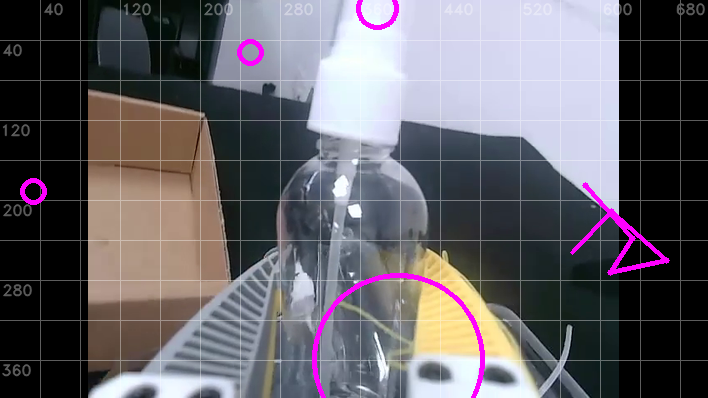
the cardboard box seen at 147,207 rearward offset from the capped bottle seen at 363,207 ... 7 inches
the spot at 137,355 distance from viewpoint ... 7 inches
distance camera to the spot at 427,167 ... 18 inches
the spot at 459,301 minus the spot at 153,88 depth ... -11 inches
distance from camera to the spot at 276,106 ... 18 inches
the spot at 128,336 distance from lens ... 7 inches
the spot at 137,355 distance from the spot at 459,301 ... 7 inches
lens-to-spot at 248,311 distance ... 4 inches
